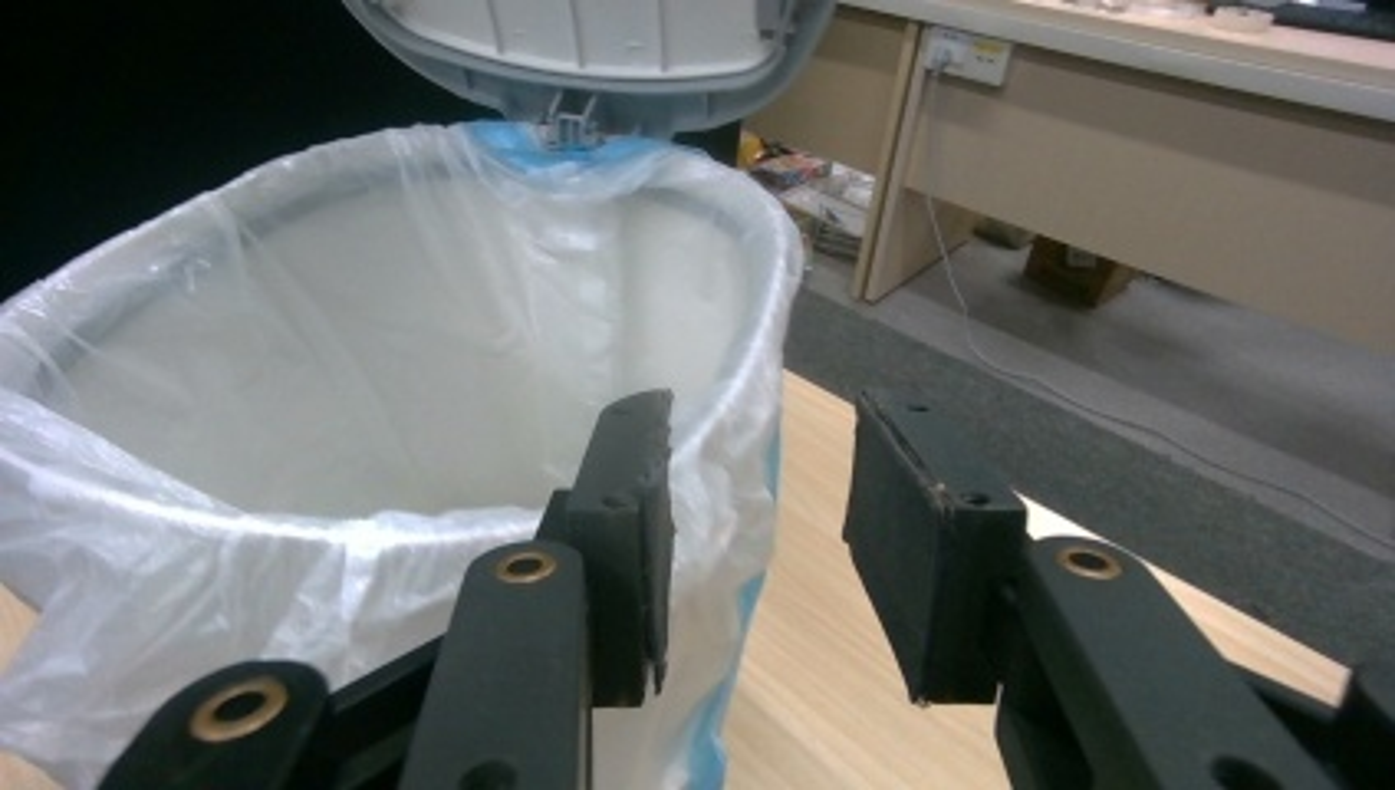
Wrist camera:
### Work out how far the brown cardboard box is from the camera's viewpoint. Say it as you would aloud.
One hundred eighty-nine centimetres

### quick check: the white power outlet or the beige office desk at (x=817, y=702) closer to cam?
The beige office desk

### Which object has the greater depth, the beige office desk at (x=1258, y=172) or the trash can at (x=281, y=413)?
The beige office desk

